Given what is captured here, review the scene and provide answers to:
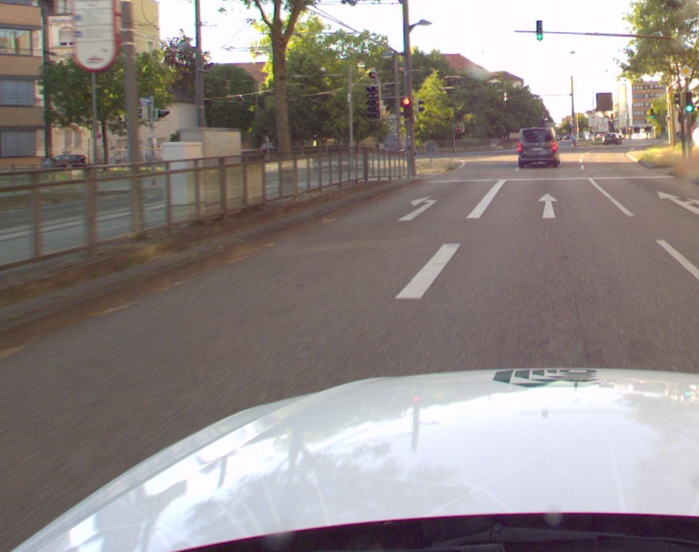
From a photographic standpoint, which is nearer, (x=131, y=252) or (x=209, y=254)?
(x=131, y=252)

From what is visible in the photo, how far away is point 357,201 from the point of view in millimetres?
14915

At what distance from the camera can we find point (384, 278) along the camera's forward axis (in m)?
7.32

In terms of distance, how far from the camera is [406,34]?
24.6 m

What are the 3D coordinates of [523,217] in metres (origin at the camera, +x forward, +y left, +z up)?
(11.70, -3.25, 1.00)

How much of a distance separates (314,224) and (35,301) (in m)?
5.93

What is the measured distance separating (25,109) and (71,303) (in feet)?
163

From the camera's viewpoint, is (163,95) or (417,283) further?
(163,95)

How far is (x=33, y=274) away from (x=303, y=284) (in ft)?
7.98

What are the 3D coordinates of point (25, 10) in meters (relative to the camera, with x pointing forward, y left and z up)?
(49.57, 21.84, 18.63)

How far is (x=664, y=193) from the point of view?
14.7 meters

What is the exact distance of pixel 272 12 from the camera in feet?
45.9

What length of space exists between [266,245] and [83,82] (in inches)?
1440

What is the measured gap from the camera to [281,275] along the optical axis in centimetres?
796

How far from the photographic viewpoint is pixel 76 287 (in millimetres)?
7367

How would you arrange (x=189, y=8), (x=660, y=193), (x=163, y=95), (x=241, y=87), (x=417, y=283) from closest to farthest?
(x=417, y=283) → (x=189, y=8) → (x=660, y=193) → (x=163, y=95) → (x=241, y=87)

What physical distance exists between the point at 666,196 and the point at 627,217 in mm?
3797

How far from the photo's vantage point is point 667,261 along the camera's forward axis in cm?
698

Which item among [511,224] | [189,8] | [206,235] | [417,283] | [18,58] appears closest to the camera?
[417,283]

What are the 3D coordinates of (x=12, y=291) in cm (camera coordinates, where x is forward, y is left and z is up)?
(669, 274, -3)

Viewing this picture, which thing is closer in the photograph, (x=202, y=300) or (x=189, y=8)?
(x=202, y=300)

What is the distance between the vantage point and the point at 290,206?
41.1 feet

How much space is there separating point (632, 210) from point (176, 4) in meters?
9.49
